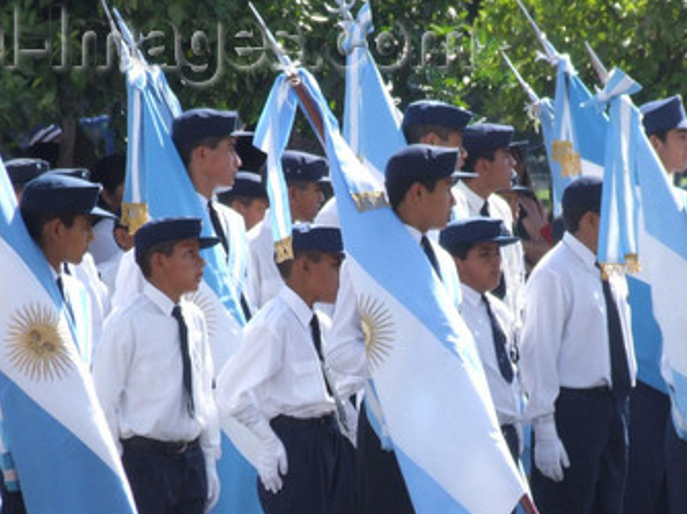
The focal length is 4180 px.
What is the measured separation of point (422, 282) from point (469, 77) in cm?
1502

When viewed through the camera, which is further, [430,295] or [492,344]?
[492,344]

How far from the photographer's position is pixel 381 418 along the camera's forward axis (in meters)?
15.7

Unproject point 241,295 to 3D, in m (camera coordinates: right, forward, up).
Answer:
(-0.52, 21.29, -0.19)

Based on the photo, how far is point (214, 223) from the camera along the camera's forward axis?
828 inches

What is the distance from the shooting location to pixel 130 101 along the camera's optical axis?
20372 mm

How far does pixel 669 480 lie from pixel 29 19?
33.9 feet

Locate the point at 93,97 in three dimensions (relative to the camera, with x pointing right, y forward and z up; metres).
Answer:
(-1.67, 28.02, 1.07)

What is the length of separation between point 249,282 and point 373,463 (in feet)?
20.6

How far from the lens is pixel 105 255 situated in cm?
2386

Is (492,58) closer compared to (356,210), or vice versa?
(356,210)

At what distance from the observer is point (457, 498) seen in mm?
15430

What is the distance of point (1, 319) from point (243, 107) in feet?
47.6

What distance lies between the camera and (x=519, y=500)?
52.5 feet

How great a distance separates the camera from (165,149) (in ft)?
67.4

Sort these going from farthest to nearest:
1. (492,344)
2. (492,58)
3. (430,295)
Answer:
(492,58) → (492,344) → (430,295)

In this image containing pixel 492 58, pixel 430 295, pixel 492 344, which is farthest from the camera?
pixel 492 58

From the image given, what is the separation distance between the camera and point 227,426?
19.3 meters

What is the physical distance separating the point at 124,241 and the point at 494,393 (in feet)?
11.2

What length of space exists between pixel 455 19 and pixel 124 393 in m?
14.3

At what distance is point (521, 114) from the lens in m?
35.1

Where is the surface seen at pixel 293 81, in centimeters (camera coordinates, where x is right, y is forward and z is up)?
(-21, 1711, 72)

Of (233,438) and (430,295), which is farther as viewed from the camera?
(233,438)
